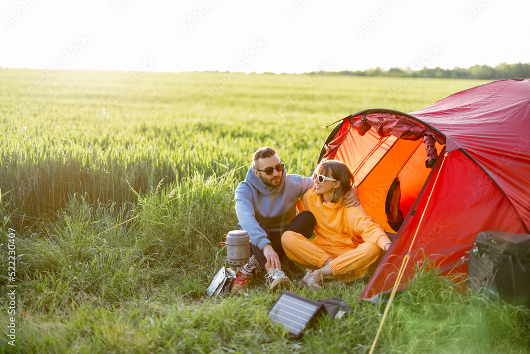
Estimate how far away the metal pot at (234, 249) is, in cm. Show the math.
Opposite edges: (235, 229), (235, 265)
Physical size: about 31.9 cm
Apparent size = 265 - 229 = 36 px
Focal length: about 420 px
Distance from the camera = focal length * physical size / apparent size = 420 * 31.9 / 36 = 372.2 cm
